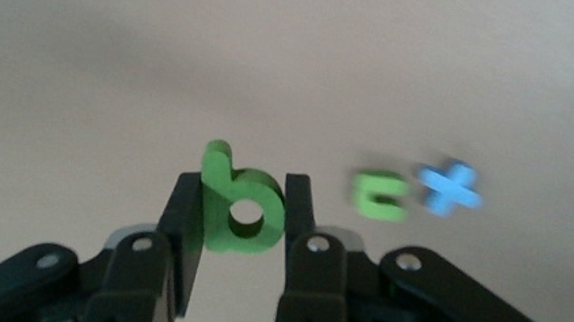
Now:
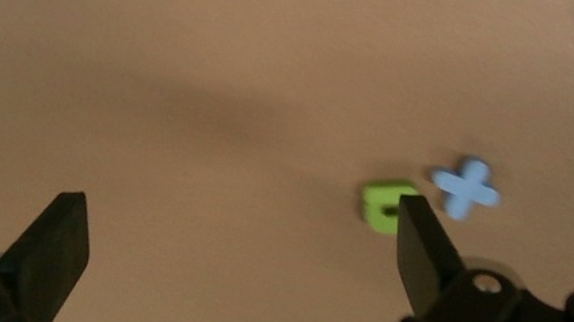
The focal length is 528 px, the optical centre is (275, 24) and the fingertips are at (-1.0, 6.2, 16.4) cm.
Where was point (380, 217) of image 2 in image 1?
[369, 203]
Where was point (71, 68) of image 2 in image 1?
[102, 27]
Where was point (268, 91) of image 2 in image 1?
[280, 74]
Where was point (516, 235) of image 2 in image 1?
[489, 238]
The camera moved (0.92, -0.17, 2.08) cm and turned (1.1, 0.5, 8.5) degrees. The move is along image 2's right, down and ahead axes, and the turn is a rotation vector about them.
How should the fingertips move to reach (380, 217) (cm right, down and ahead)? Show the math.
Same point in image 1: (369, 203)
Lens distortion: small
Without the rotation = (369, 203) rotated by (-1.1, -0.5, -8.5) degrees = (391, 198)
Shift in y = 198 − 217 = -19 px
Pixels from centre = 198 − 24 = 174 px
Depth = (focal length × move down − pixels from centre × move ahead) / shift = (528 × (-0.17) − 174 × 2.08) / (-19) = (-89.76 − 361.92) / (-19) = -451.68 / (-19) = 23.8 cm
Right of the camera = (x − centre x) × depth / focal length = (380 − 275) × 23.8 / 528 = 4.7 cm
Down from the camera = (y − centre y) × depth / focal length = (217 − 24) × 23.8 / 528 = 8.7 cm
From the fingertips = (right, down, depth) − fingertips = (4.7, 8.7, 23.8) − (-1.0, 6.2, 16.4) = (5.7, 2.5, 7.4) cm
Between the fingers? no
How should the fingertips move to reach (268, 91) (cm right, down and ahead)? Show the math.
Same point in image 1: (280, 74)
Lens distortion: small, but the parallax is too slight for a reliable depth
Depth by eye ≈ 25.3 cm
Right of the camera = (x − centre x) × depth / focal length = (268 − 275) × 25.3 / 528 = -0.3 cm
Down from the camera = (y − centre y) × depth / focal length = (91 − 24) × 25.3 / 528 = 3.2 cm
From the fingertips = (right, down, depth) − fingertips = (-0.3, 3.2, 25.3) − (-1.0, 6.2, 16.4) = (0.7, -3.0, 8.9) cm
Between the fingers? no
